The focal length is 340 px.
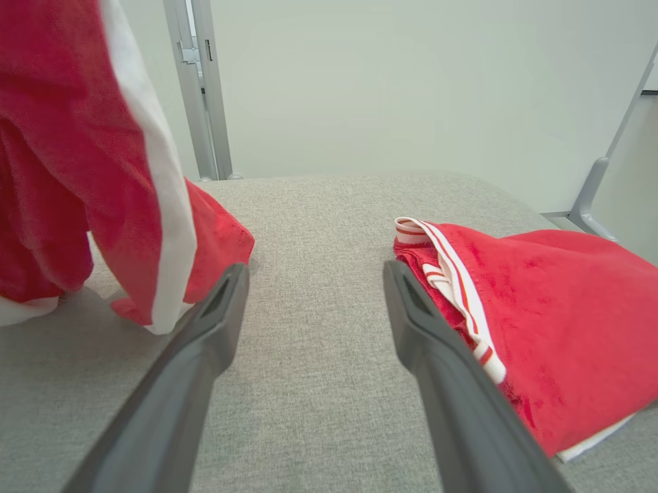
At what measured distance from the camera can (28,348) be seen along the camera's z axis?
193 mm

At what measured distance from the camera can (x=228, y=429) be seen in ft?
0.556

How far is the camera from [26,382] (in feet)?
0.581

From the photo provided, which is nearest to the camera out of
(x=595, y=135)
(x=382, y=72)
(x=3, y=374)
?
(x=3, y=374)

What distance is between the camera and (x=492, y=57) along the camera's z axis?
0.712m

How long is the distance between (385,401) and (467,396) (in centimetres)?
13.5

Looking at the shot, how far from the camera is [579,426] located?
16.9cm

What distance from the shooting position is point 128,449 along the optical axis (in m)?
0.053

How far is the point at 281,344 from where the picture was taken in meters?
0.211

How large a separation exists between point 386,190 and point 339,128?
1.231 feet

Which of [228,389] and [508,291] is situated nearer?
[228,389]

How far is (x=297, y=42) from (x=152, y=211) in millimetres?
627

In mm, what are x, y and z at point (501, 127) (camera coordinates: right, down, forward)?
(397, -278, 808)

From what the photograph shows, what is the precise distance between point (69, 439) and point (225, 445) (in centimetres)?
8.0

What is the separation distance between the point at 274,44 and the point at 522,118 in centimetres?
58.5

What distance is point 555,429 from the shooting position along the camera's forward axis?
0.167 meters

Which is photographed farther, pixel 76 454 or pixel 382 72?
pixel 382 72

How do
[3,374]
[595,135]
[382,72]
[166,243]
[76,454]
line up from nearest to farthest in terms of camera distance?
[166,243]
[76,454]
[3,374]
[382,72]
[595,135]

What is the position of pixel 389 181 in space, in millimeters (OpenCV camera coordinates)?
(76, -82, 435)

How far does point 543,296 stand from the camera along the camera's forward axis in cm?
23.1

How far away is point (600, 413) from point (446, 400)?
0.163 m

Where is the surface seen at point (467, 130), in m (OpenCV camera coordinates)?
(0.316, -0.267, 0.796)
